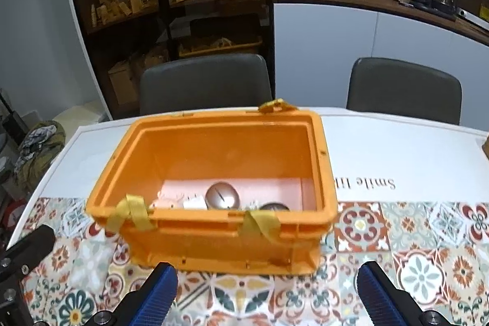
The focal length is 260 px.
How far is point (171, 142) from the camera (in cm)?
38.9
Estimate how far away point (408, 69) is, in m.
0.55
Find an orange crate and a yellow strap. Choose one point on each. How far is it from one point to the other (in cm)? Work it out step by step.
Orange crate: at (273, 148), depth ≈ 39.5 cm
Yellow strap: at (131, 207), depth ≈ 24.1 cm
Gap across the image ≈ 17.6 cm
Depth gap = 39.5 - 24.1 = 15.4 cm
Total distance = sqrt(gap across the image^2 + depth gap^2) = sqrt(17.6^2 + 15.4^2) = 23.4 cm
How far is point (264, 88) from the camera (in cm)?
64.8
